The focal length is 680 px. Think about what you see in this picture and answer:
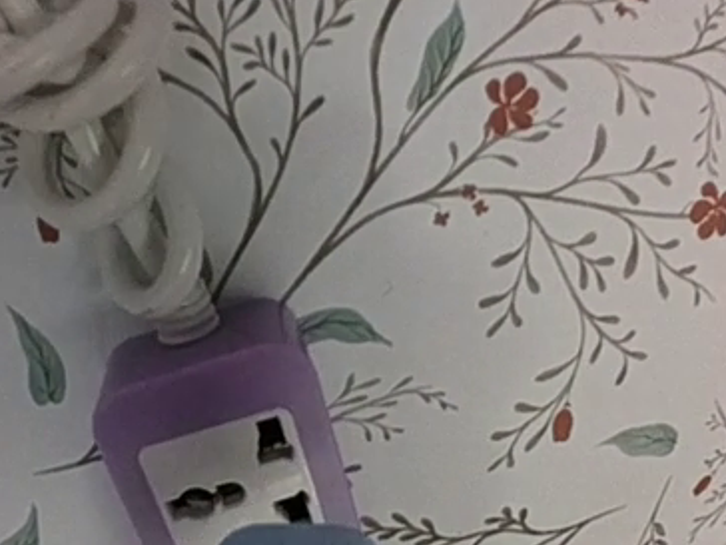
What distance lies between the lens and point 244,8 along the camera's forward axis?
0.145m

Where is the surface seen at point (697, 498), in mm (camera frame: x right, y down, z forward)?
(119, 76, 211)

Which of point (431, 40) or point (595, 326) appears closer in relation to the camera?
point (431, 40)

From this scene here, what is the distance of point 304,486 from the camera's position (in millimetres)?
142

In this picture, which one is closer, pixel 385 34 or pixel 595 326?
pixel 385 34

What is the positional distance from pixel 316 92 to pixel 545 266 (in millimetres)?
74

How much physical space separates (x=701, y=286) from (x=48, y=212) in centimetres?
17.7

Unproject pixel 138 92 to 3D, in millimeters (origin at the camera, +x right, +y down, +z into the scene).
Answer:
(-39, -33, 114)

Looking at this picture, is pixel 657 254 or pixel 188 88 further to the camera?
pixel 657 254

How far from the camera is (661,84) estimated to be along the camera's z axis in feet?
0.564

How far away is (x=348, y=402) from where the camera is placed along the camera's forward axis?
17.3cm

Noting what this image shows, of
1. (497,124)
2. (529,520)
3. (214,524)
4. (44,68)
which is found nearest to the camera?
(44,68)

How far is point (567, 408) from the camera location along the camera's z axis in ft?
0.617

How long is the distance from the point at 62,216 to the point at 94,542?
9.6cm

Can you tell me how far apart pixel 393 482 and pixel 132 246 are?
96mm

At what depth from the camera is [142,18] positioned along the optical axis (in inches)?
4.36

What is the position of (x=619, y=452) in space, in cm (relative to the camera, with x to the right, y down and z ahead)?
(8.1, 5.4, 19.7)

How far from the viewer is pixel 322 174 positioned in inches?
6.21

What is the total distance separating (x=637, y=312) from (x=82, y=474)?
0.160 meters

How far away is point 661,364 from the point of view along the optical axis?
193 millimetres

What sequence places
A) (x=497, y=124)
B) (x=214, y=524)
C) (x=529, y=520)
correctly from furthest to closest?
(x=529, y=520)
(x=497, y=124)
(x=214, y=524)

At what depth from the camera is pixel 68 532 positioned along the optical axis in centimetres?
16.4
